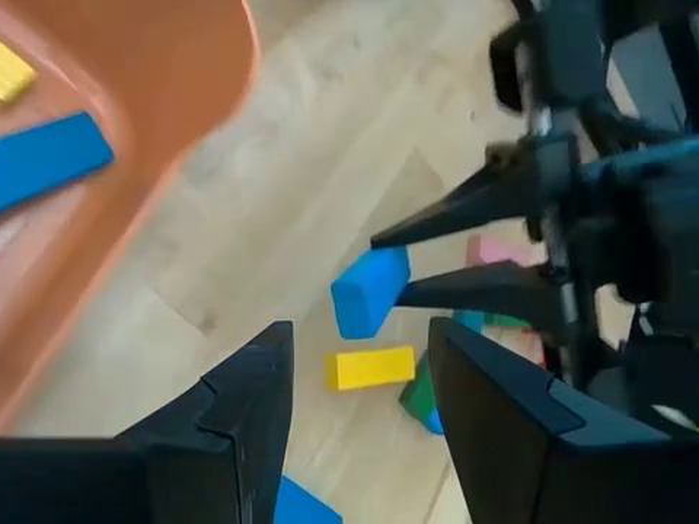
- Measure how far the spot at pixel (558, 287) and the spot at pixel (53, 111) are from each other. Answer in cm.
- 26.3 cm
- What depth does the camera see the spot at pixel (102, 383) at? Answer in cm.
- About 23.8 cm.
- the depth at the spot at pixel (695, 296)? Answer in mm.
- Around 160 mm.
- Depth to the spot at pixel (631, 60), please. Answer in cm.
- 83.8 cm from the camera.
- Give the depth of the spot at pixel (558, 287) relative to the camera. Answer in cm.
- Looks like 20.9 cm.
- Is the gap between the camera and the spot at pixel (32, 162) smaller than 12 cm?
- no
